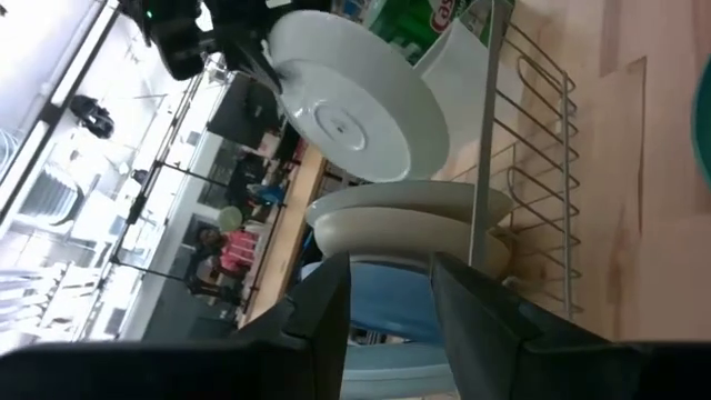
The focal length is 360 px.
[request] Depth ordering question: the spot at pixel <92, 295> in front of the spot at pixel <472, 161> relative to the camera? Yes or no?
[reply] no
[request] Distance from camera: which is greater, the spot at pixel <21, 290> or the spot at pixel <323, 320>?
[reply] the spot at pixel <21, 290>
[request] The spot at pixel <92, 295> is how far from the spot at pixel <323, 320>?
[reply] 4.28 meters
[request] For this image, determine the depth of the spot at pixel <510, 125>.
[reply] 0.45 meters
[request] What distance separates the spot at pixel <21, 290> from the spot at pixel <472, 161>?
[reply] 4.13 meters
